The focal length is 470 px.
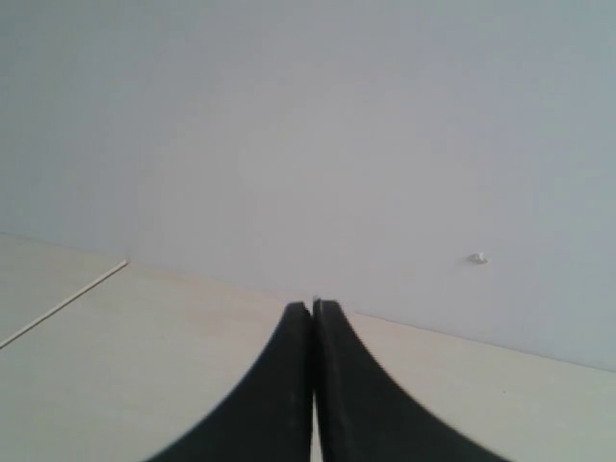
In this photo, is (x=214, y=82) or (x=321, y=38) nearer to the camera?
(x=321, y=38)

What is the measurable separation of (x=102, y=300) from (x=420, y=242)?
0.450m

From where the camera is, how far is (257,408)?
0.237 feet

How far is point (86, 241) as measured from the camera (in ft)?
2.589

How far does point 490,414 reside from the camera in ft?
1.778

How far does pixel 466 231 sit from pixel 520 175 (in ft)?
0.331

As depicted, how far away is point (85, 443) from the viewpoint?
41.2 centimetres

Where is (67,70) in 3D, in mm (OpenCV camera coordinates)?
(-346, -202, 695)

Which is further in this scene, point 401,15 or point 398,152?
point 398,152

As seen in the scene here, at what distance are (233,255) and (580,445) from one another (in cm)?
50.3

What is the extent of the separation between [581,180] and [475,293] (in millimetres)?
204

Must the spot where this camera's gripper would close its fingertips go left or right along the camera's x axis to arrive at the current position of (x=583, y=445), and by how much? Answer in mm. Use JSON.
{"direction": "right", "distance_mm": 298}

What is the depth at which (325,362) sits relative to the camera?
0.287 feet

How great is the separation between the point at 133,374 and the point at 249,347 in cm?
14.1

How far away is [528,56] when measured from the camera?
1.879 feet

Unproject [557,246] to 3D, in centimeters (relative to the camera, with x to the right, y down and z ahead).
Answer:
(33.7, 5.0, 64.0)

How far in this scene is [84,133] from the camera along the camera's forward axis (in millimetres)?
724

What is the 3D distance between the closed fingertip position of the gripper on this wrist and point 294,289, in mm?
628

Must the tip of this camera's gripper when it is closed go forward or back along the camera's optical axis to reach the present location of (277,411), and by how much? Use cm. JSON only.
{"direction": "back", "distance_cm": 4.9}

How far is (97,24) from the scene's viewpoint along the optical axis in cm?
66.4

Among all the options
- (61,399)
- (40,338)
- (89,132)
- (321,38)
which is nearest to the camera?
(61,399)

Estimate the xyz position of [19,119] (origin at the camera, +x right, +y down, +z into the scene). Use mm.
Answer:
(-441, -139, 738)

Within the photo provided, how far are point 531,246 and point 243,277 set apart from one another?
1.389 feet

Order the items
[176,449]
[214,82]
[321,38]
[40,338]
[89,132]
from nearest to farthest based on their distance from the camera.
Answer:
[176,449] < [40,338] < [321,38] < [214,82] < [89,132]

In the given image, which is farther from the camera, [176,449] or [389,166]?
[389,166]

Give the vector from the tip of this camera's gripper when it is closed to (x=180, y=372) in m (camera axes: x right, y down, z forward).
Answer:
(-0.141, 0.149, 0.407)

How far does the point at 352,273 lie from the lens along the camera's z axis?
2.337 ft
